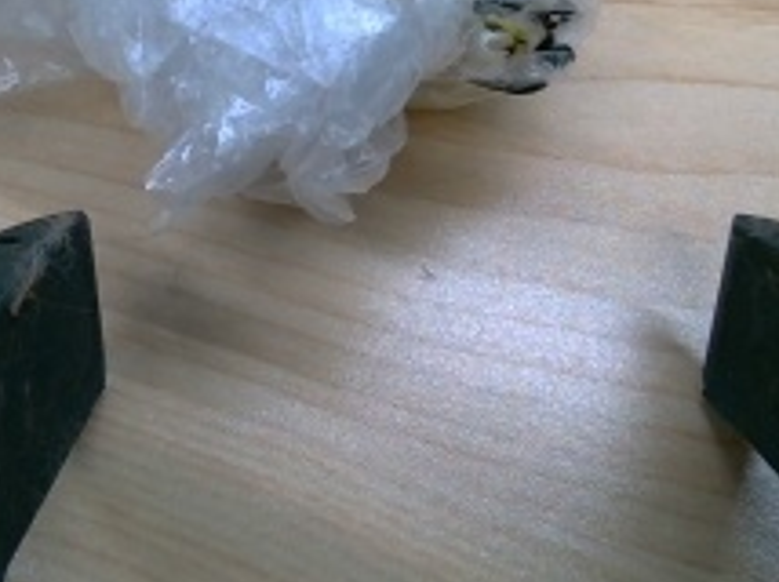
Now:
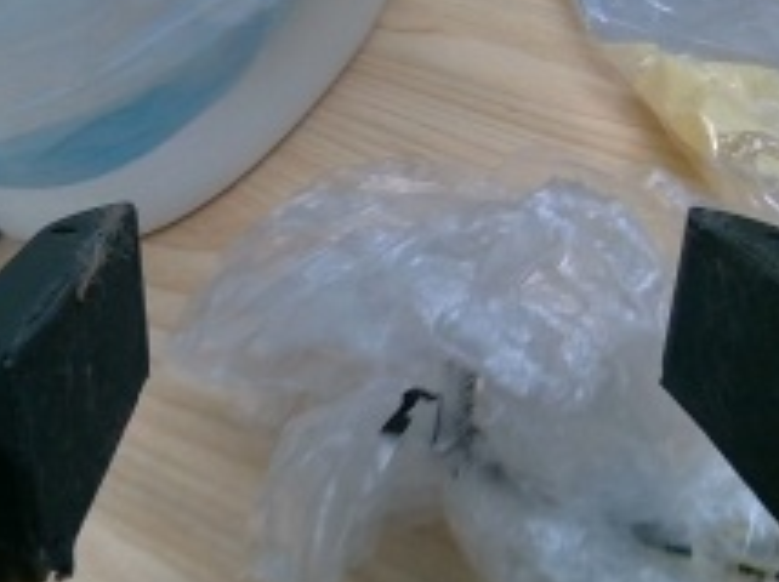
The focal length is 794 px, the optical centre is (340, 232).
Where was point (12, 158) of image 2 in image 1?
out of view
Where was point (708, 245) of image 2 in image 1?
on the gripper
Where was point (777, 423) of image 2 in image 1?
on the gripper
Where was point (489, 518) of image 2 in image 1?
out of view
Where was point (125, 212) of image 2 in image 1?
on the gripper
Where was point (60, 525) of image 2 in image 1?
on the gripper
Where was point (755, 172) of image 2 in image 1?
out of view
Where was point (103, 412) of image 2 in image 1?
on the gripper
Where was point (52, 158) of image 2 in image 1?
out of view
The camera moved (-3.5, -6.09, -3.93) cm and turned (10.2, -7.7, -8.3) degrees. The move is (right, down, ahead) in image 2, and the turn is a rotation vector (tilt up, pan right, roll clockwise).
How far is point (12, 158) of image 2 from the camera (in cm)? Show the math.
In image 1: out of view, so can't triangulate
Depth ~ 17.0 cm
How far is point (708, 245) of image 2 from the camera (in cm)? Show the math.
In image 1: it moves with the camera, so can't triangulate
Depth ~ 9.2 cm
